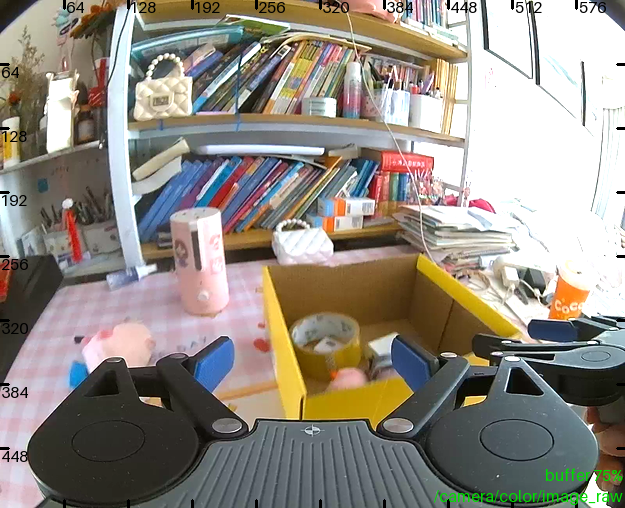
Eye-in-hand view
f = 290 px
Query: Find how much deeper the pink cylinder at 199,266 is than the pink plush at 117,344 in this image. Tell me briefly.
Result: The gap is 0.144 meters.
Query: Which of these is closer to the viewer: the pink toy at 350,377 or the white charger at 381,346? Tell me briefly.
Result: That would be the pink toy.
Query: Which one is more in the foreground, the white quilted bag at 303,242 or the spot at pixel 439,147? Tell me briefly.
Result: Should be the white quilted bag at 303,242.
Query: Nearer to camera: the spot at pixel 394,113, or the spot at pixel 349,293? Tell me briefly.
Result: The spot at pixel 349,293 is nearer the lens.
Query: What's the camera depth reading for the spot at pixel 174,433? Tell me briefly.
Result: I'd say 0.053 meters.
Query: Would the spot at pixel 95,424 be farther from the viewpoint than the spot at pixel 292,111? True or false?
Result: false
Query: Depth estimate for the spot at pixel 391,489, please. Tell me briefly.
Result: 0.041 meters.
